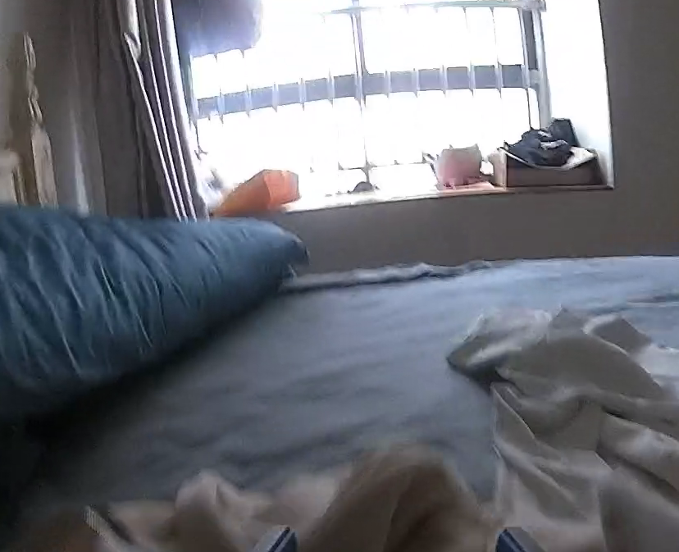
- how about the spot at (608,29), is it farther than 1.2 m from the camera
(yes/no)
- yes
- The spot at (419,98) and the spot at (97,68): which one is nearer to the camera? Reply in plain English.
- Between the spot at (419,98) and the spot at (97,68), the one that comes first in depth is the spot at (97,68).
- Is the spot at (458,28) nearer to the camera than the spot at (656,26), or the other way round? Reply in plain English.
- In the depth comparison of the spot at (656,26) and the spot at (458,28), the closer one is the spot at (656,26).
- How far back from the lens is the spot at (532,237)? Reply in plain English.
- The spot at (532,237) lies at roughly 2.01 m from the camera.
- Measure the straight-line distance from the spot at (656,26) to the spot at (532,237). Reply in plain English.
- The distance separating the spot at (656,26) and the spot at (532,237) is roughly 0.94 m.
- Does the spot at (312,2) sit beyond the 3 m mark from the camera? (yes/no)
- no
